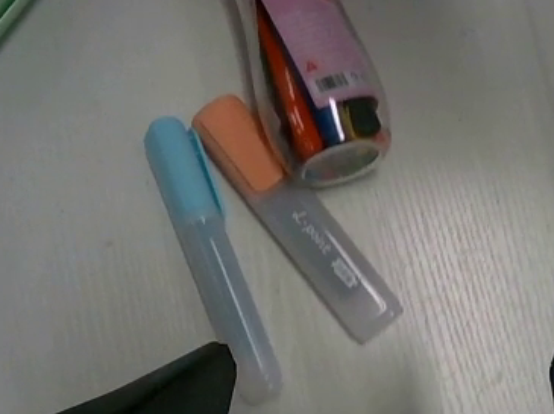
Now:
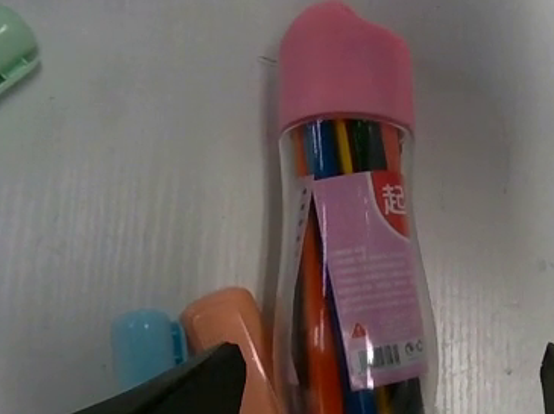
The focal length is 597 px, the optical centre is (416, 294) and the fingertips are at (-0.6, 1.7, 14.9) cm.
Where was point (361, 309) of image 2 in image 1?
[309, 52]
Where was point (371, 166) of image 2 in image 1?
out of view
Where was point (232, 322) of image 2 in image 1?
[232, 120]
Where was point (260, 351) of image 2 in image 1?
[257, 132]
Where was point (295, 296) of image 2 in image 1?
[262, 66]
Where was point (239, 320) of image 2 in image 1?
[236, 117]
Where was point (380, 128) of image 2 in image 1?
out of view
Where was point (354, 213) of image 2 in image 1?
out of view
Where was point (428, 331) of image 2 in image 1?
[369, 69]
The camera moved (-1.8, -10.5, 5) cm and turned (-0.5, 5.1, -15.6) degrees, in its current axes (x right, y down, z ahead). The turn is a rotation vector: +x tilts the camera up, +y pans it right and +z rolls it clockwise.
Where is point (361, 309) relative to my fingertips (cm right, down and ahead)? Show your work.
Match in image 1: (309, 52)
Lens distortion: small
With the camera's turn undone = (309, 52) rotated by (0.5, -5.1, 15.6) degrees = (325, 15)
Parallax in y = 15 - 309 = -294 px
Pixels from centre = 15 - 294 = -279 px
Depth = (focal length · move down - pixels from centre · move ahead) / parallax = (597 · (-10.5) - (-279) · 5) / (-294) = (-6268.5 - (-1395)) / (-294) = -4873.5 / (-294) = 16.6 cm
Right of the camera = (x - centre x) · depth / focal length = (361 - 416) · 16.6 / 597 = -1.5 cm
Down from the camera = (y - centre y) · depth / focal length = (309 - 294) · 16.6 / 597 = 0.4 cm
From the fingertips = (right, down, depth) - fingertips = (-1.5, 0.4, 16.6) - (-0.6, 1.7, 14.9) = (-0.9, -1.3, 1.7) cm
If I closed now, would that point be between the fingertips? no
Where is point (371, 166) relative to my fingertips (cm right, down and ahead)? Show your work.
Match in image 1: out of view, so can't triangulate
Depth ≈ 17.1 cm
Right of the camera = (x - centre x) · depth / focal length = (371 - 416) · 17.1 / 597 = -1.3 cm
Down from the camera = (y - centre y) · depth / focal length = (166 - 294) · 17.1 / 597 = -3.7 cm
From the fingertips = (right, down, depth) - fingertips = (-1.3, -3.7, 17.1) - (-0.6, 1.7, 14.9) = (-0.7, -5.4, 2.2) cm
If I closed now, would that point be between the fingertips? no
